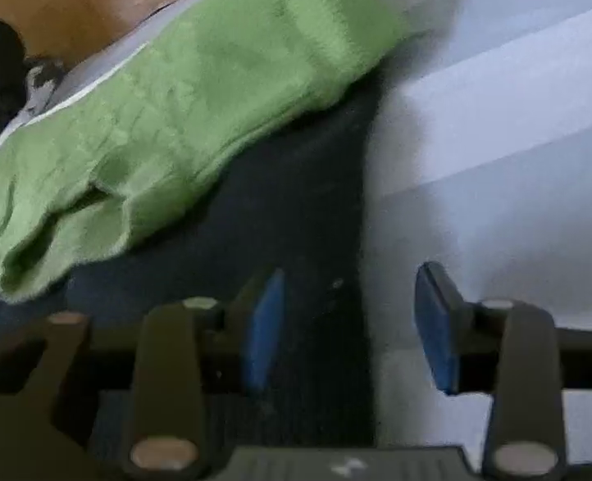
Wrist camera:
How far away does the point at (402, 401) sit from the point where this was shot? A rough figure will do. 16 centimetres
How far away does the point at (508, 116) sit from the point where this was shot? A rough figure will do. 21 centimetres
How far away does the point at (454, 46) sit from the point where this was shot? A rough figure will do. 26 centimetres
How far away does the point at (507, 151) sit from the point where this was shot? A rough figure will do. 20 centimetres
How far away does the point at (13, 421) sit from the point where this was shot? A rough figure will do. 7 centimetres
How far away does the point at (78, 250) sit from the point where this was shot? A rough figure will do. 32 centimetres
